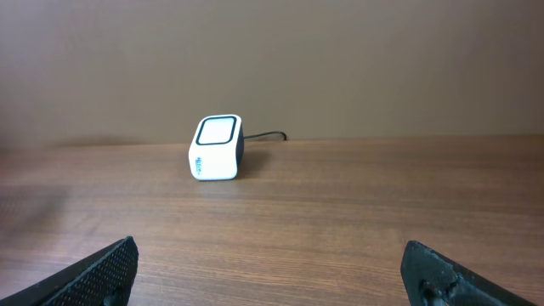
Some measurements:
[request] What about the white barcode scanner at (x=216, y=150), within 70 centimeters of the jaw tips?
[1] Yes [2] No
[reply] 1
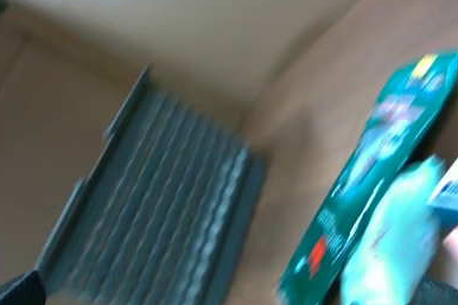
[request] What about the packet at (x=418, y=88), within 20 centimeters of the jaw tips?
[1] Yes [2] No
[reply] 2
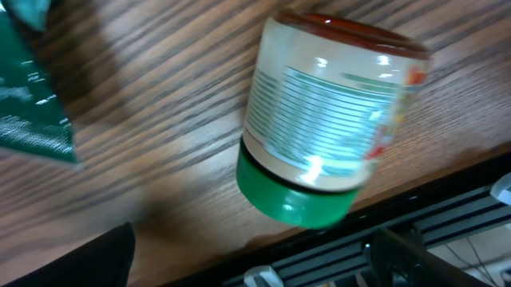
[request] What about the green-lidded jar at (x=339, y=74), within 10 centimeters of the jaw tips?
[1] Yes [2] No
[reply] 1
